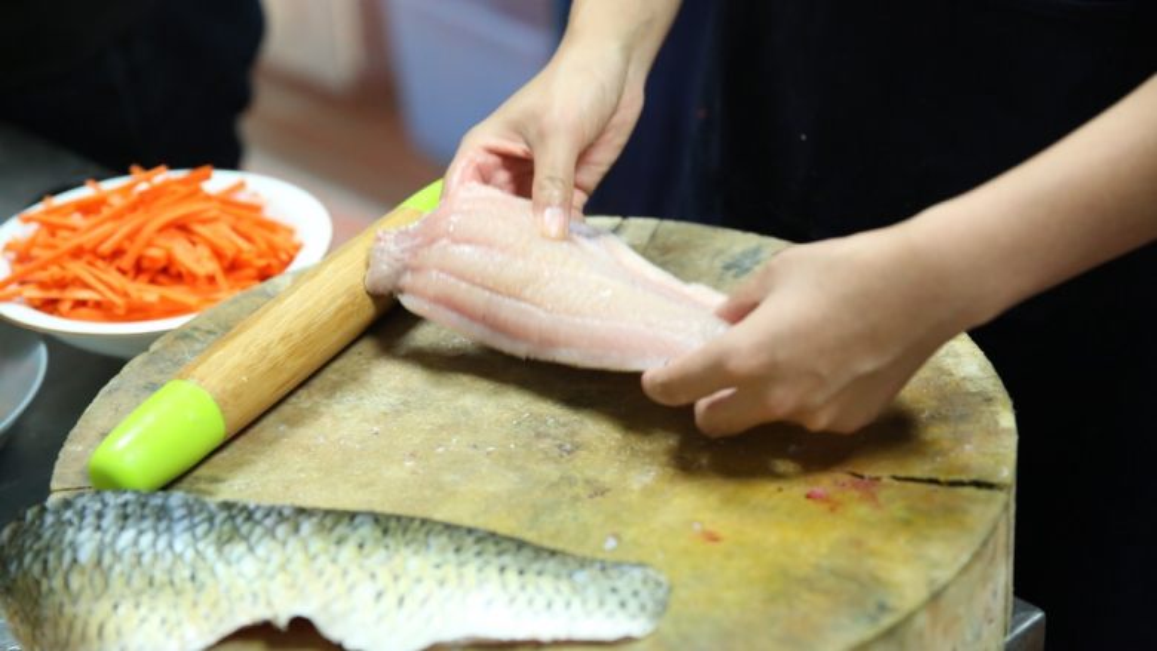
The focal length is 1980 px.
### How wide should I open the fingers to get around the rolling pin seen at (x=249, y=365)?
47 millimetres

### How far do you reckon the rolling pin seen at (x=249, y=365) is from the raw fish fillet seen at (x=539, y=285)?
173 millimetres

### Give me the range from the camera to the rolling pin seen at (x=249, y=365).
1142 millimetres

